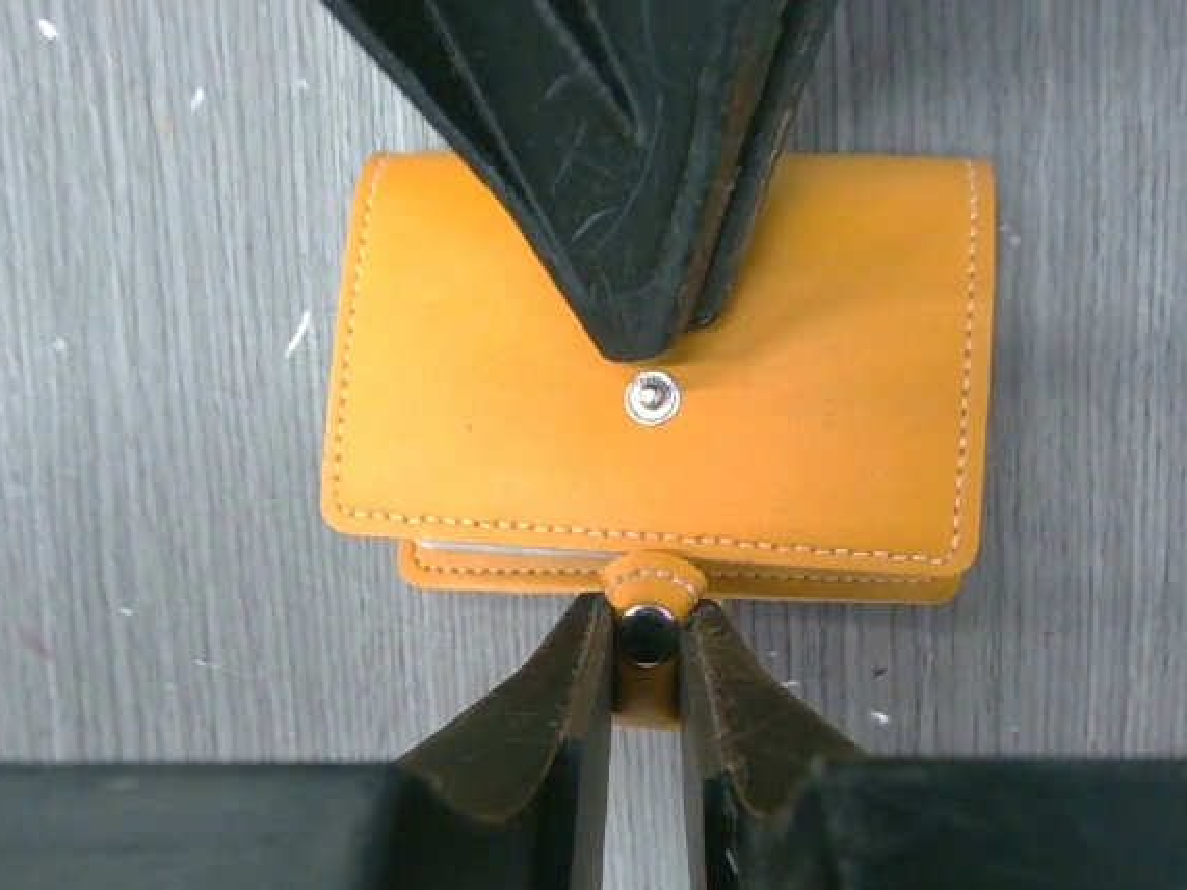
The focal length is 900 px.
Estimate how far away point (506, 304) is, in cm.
14.2
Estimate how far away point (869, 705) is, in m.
0.175
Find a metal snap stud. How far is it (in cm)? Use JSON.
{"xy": [649, 396], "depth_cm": 14.0}
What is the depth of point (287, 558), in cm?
18.3
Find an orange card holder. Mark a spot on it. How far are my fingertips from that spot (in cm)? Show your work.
Where the fingertips would meet: pixel (642, 619), depth ≈ 14.9 cm
Orange card holder: pixel (803, 483), depth ≈ 13.7 cm
Forward = object depth - fingertip depth = 13.7 - 14.9 = -1.2 cm
Right of the fingertips ≈ 2.5 cm
Down from the fingertips ≈ -2.2 cm
Total distance = √(forward² + right² + down²) = √((-1.2)² + 2.5² + (-2.2)²) = 3.5 cm
